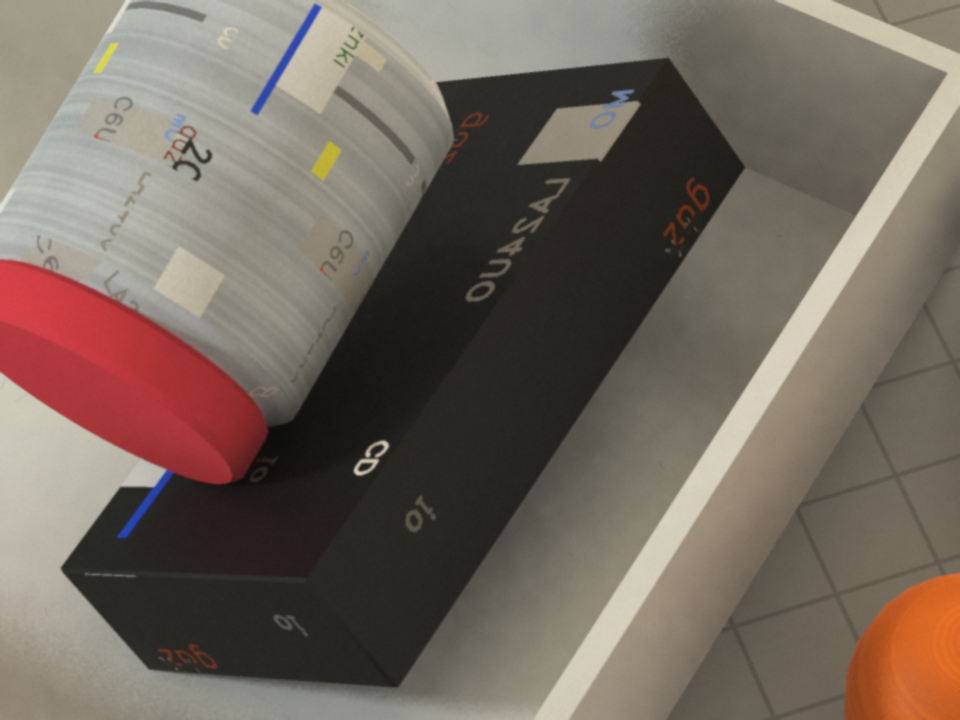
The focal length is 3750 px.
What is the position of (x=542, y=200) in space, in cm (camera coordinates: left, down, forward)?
(-1.5, -3.8, 89.0)

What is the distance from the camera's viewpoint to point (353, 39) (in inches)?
33.30

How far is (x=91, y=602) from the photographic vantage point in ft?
2.94

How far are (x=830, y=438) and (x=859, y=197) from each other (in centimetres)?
7.4

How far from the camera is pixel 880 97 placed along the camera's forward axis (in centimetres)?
93.8

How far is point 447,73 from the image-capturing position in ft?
3.32

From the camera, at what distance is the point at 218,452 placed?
33.19 inches

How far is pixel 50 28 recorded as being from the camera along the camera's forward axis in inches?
40.34

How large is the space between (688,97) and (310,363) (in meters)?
0.12

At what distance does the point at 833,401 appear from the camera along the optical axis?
0.92 metres

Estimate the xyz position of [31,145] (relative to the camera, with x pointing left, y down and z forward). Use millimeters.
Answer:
(120, -57, 1002)

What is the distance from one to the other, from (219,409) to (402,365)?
0.05m

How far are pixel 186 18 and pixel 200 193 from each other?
0.143ft

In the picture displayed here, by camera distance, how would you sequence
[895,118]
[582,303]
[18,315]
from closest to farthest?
[18,315], [582,303], [895,118]

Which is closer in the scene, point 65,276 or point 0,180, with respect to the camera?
point 65,276

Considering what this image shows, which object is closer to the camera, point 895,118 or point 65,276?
point 65,276

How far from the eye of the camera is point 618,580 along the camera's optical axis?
36.28 inches
